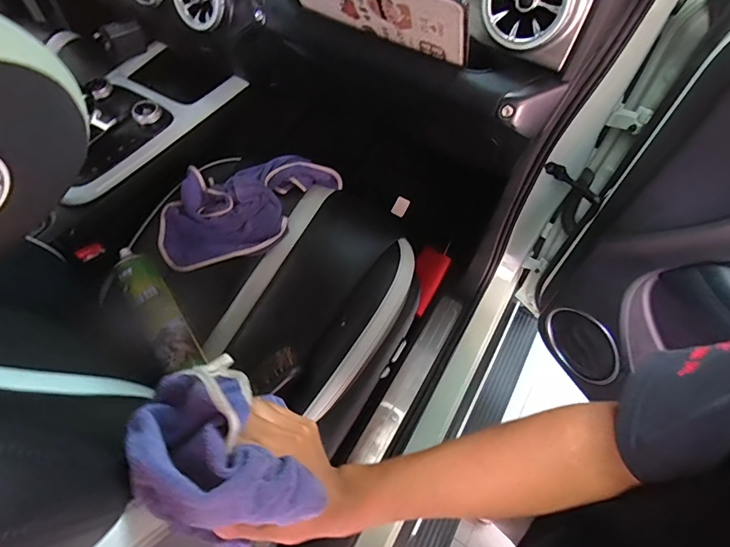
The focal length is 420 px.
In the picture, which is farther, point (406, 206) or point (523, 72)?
point (406, 206)

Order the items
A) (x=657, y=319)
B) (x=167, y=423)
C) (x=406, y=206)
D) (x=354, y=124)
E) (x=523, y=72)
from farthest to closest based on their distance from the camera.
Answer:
(x=406, y=206), (x=354, y=124), (x=657, y=319), (x=523, y=72), (x=167, y=423)

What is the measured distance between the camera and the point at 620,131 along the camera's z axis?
28.74 inches

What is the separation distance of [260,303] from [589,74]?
638 millimetres

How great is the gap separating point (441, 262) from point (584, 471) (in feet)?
2.58

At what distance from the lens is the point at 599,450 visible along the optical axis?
0.32 metres

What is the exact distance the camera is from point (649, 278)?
689 millimetres

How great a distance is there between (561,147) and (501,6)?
42.8 centimetres

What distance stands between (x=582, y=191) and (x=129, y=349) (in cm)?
84.5

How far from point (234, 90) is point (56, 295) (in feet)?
1.57

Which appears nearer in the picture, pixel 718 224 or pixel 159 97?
pixel 718 224

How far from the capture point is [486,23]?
0.51 metres

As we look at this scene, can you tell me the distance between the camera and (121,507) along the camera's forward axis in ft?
0.83

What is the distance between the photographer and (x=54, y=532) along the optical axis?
21.6 cm

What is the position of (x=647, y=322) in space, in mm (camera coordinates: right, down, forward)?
(481, 84, 720)

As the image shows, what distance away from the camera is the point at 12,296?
549 mm

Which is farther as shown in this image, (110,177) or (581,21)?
(110,177)

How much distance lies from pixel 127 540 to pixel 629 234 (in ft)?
2.43

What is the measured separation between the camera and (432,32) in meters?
0.51

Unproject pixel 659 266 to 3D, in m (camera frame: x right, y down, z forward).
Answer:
(0.463, -0.011, 0.665)

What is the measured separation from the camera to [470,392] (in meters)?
1.02

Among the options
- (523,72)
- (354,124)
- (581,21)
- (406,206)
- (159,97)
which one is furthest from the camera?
(406,206)

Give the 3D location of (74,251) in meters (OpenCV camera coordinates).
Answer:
(-0.463, -0.035, 0.674)
